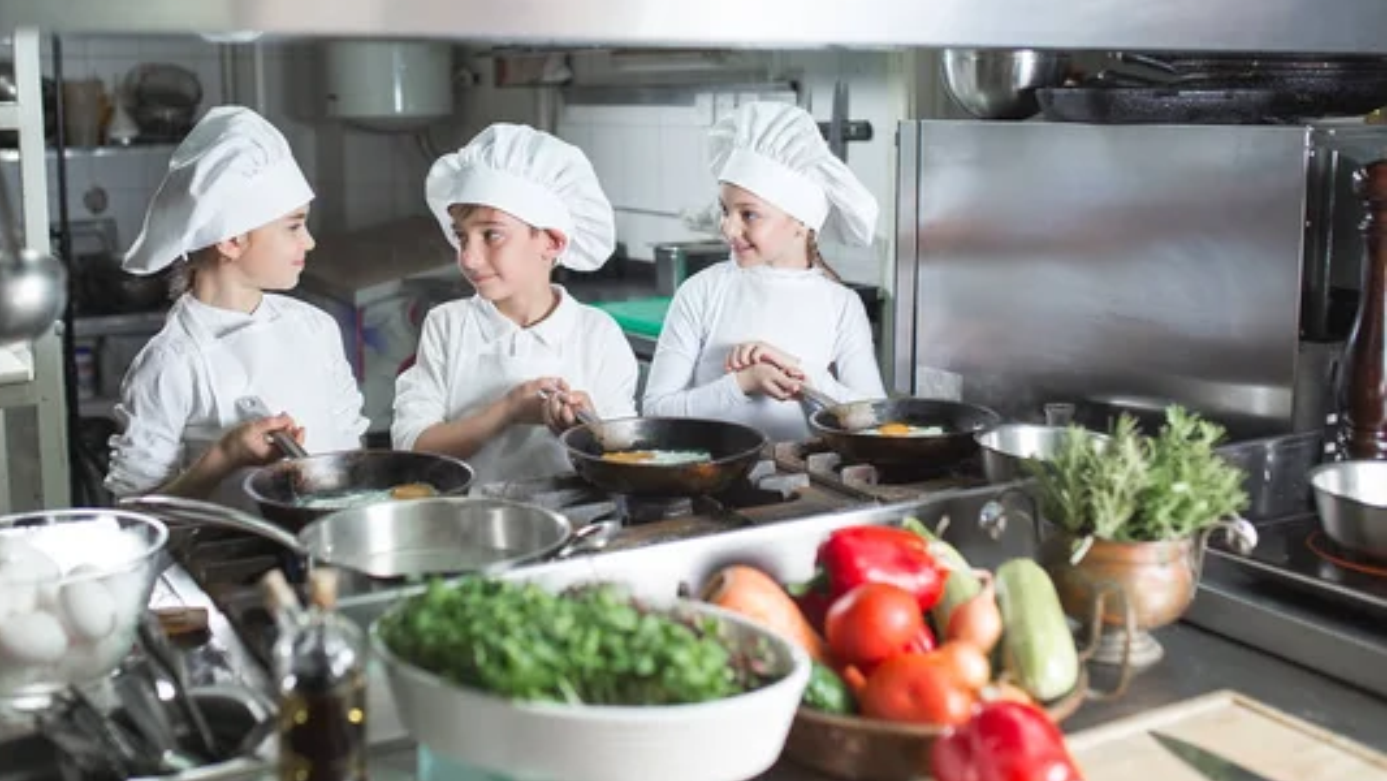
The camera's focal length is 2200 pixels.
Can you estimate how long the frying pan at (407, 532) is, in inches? Approx. 18.0 inches.
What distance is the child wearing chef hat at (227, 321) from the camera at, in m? Approx. 3.064 meters.
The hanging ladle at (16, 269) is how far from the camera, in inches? Approx. 61.2 inches.
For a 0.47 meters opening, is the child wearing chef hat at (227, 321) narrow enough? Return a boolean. True
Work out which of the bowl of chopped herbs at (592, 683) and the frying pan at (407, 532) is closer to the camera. The bowl of chopped herbs.
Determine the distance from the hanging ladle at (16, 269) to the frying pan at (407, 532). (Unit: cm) Approx. 63.2 centimeters.
